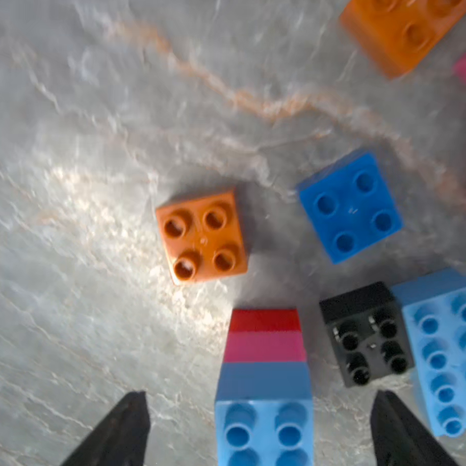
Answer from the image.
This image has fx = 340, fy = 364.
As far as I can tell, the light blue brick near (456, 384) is 0.149m from the camera.
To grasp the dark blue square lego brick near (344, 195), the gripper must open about 0.031m.
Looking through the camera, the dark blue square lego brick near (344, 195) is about 0.132m away.
